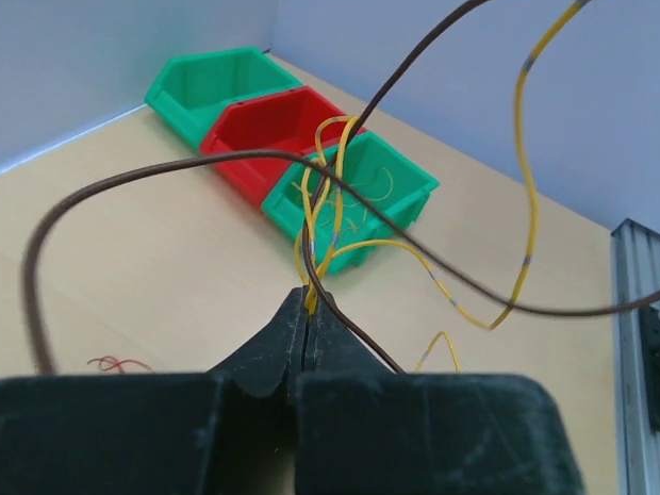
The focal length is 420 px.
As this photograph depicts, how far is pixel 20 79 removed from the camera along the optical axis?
0.42 meters

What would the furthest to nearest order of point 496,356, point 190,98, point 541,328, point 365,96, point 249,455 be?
point 365,96 > point 190,98 > point 541,328 > point 496,356 > point 249,455

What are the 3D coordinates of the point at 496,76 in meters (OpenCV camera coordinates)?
(0.273, -0.281, 0.682)

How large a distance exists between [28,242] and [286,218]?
24.9 centimetres

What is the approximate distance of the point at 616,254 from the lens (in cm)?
67.4

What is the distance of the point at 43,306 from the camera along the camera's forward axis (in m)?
0.36

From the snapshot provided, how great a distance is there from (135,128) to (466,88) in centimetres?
53.0

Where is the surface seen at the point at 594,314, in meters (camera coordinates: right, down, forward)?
(0.342, 0.087, 0.534)

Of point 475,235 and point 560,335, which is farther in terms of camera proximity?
point 475,235

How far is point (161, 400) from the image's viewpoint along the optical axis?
1.28 inches

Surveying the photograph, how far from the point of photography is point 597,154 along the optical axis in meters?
0.68

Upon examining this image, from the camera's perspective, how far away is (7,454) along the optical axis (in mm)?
30

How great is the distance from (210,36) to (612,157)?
676 mm

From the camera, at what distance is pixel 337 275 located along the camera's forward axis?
475mm

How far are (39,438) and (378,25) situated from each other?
0.80 meters

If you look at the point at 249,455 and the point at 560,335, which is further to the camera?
the point at 560,335

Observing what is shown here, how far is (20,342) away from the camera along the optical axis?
333 mm

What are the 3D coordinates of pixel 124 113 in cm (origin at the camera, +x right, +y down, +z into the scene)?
(-28.1, -18.3, 56.4)

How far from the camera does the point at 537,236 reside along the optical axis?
63.2 cm

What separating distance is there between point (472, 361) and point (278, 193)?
0.913 ft

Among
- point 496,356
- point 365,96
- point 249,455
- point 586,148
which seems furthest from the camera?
point 365,96

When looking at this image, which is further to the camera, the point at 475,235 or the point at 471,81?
the point at 471,81

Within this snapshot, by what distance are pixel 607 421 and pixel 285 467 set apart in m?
0.50
